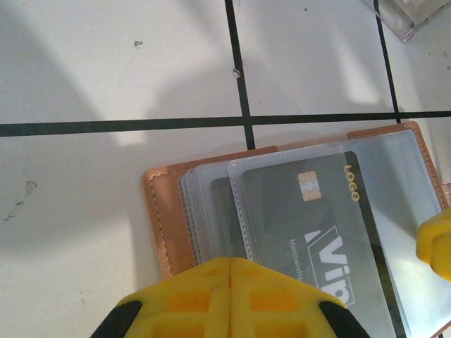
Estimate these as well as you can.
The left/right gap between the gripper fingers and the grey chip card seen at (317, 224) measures 0.036 metres right.
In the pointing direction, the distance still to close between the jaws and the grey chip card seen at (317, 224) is 0.021 metres.
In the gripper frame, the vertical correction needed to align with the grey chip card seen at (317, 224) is 0.003 metres up.
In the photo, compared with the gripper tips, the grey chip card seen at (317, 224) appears higher.
